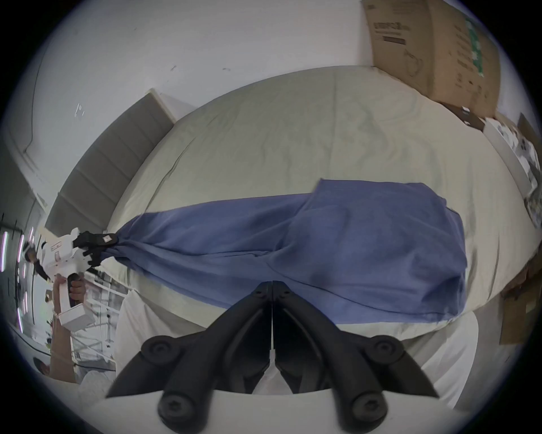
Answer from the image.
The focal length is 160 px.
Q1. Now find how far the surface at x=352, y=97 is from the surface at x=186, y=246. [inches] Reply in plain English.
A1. The distance is about 22.1 inches.

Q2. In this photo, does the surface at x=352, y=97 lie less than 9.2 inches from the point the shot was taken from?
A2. No

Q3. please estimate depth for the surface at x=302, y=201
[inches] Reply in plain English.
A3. 8.8 inches.

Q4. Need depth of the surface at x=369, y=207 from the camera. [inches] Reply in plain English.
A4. The surface at x=369, y=207 sits about 7.1 inches away.

